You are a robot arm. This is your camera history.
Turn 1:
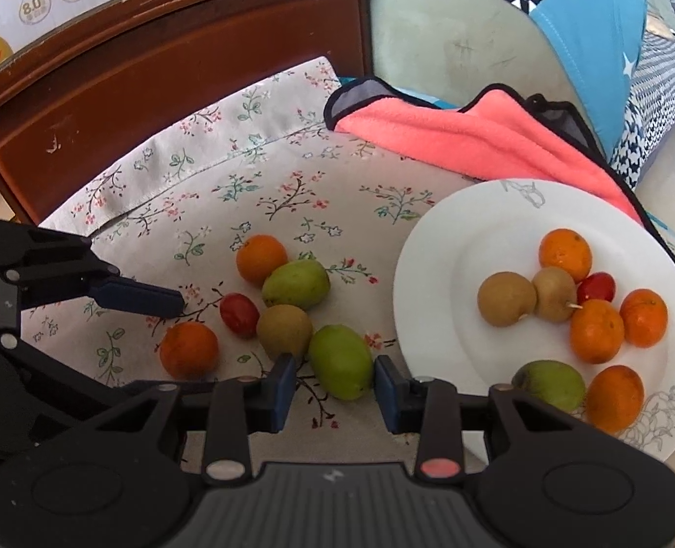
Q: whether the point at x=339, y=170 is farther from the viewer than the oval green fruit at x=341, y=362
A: yep
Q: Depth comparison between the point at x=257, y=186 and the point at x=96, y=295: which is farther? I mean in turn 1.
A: The point at x=257, y=186, I'd say.
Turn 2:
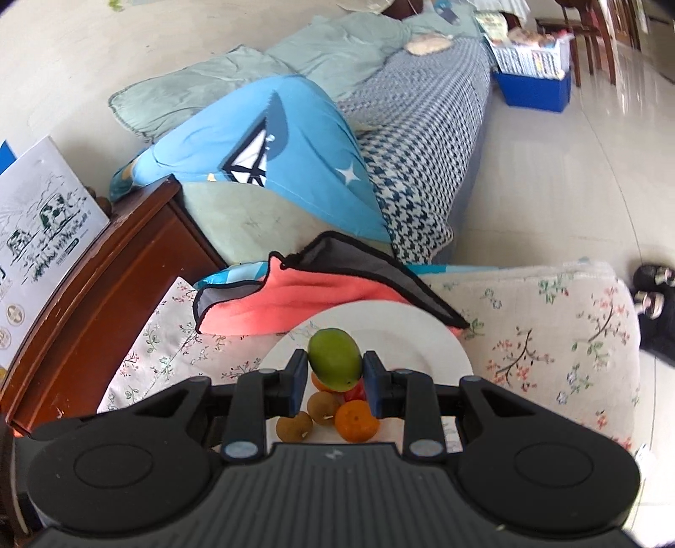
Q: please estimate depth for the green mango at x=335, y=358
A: Depth: 13.6 cm.
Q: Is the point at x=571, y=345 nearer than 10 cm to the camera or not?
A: nope
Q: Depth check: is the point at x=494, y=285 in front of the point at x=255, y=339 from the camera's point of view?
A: yep
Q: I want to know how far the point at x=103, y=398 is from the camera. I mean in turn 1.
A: That's 10.3 cm.
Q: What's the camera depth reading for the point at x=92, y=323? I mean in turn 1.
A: Around 20.6 cm.
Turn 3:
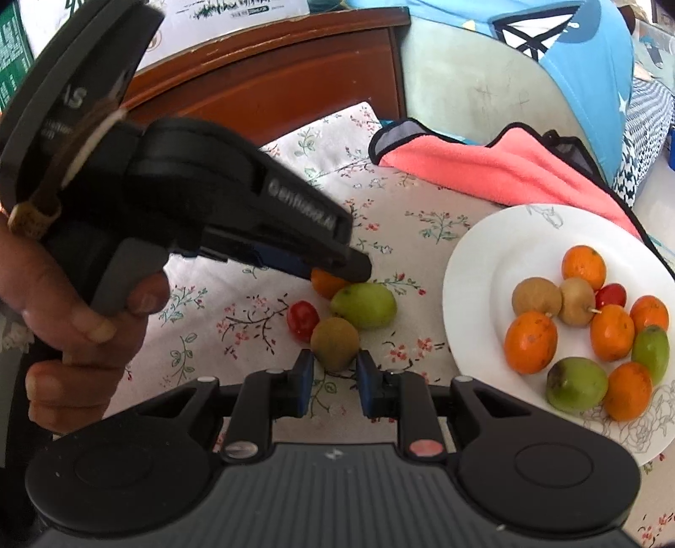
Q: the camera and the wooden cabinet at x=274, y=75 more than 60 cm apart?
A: nope
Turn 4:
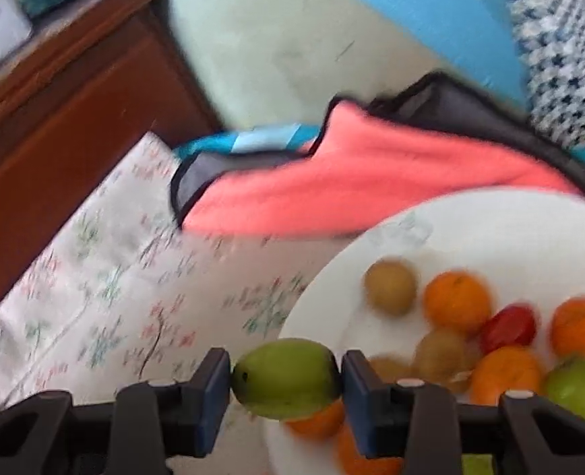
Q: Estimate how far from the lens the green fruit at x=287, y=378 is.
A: 12.7 cm.
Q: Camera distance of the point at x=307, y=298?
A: Estimated at 26.6 cm.
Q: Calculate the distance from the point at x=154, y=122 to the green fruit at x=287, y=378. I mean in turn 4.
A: roughly 38.5 cm
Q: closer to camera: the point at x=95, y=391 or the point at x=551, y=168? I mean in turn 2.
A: It's the point at x=95, y=391.
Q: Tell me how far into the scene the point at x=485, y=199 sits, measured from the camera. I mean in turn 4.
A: Close to 26.1 cm.
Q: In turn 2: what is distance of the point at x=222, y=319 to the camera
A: Close to 36.3 cm.
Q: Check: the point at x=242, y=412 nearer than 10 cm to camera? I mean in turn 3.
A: yep
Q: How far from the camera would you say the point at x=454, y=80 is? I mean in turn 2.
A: Its depth is about 72.9 cm.
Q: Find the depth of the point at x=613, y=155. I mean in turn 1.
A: It's roughly 27.0 cm from the lens.
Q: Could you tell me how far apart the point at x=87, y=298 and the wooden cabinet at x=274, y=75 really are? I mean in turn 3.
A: They're about 31.6 cm apart.
